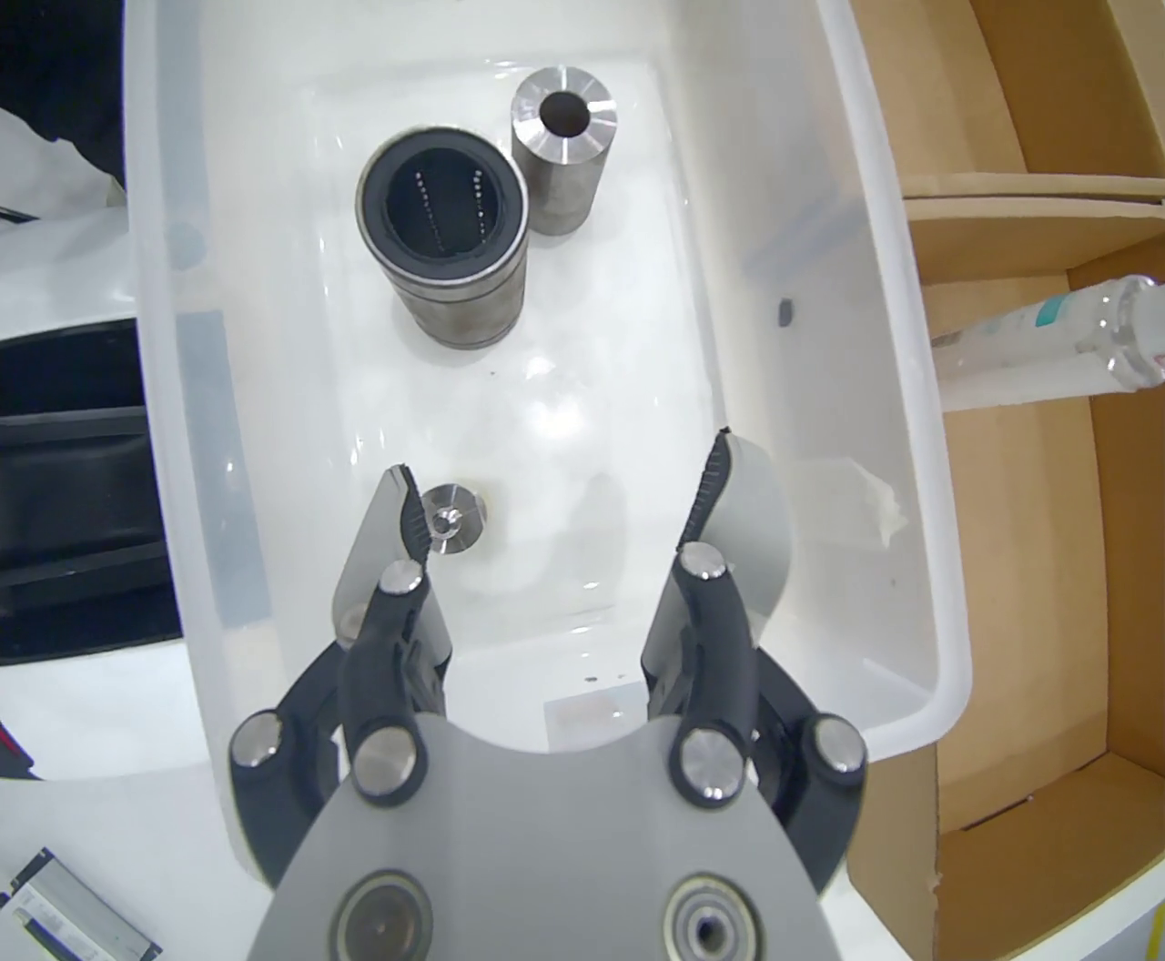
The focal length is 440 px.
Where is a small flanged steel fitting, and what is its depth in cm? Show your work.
Position in the image: (452, 522)
Endpoints: (450, 484), (463, 550)
Apparent span = √((463 - 450)² + (550 - 484)²) = 67 px
Real span ≈ 2.8 cm
Depth = focal length × real span / apparent span = 440 × 2.8 / 67 = 18.4 cm
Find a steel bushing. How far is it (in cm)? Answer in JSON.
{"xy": [562, 150], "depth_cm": 15.0}
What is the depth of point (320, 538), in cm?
18.9
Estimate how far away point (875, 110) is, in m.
0.11
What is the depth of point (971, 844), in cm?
21.3
